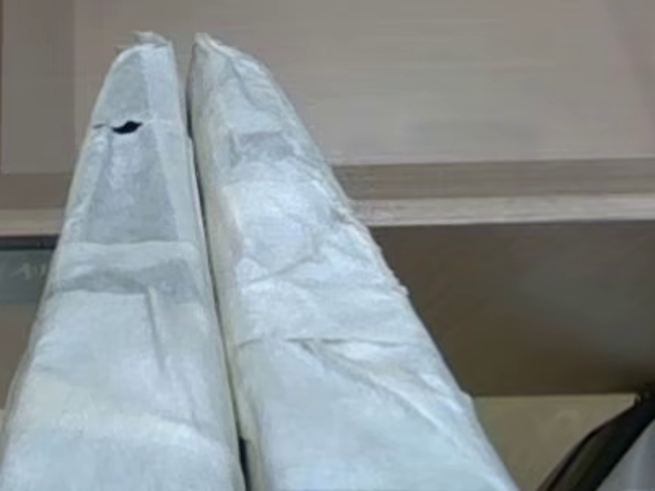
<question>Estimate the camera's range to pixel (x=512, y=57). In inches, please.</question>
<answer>Roughly 18.2 inches from the viewpoint.</answer>
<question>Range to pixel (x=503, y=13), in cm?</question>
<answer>Maybe 46.8 centimeters.</answer>
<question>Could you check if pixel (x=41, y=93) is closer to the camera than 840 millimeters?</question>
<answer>Yes</answer>
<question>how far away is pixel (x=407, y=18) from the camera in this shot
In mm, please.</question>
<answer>Roughly 457 millimeters from the viewpoint.</answer>
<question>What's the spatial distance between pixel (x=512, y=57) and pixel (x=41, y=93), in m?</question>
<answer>~0.200 meters</answer>
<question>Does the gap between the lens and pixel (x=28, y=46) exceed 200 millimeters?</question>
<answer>Yes</answer>
